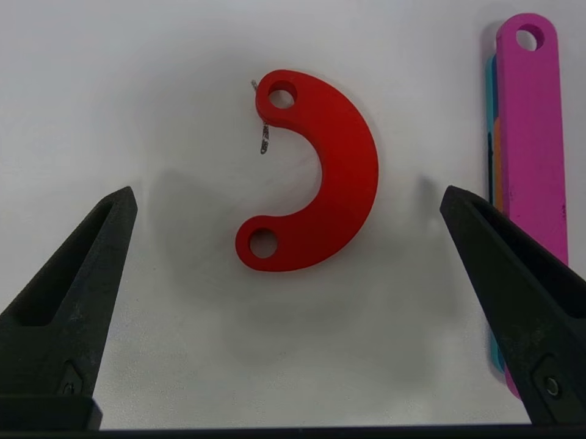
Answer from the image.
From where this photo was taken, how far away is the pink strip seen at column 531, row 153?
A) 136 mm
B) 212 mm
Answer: A)
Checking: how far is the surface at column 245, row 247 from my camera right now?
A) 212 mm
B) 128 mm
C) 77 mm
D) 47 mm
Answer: B)
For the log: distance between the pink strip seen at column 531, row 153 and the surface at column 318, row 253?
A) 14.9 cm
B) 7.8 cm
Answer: B)
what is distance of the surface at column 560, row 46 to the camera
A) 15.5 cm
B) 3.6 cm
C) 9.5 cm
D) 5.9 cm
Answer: A)
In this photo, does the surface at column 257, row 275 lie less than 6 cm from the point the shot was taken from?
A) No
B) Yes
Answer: A)
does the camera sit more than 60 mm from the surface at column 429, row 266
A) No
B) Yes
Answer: B)
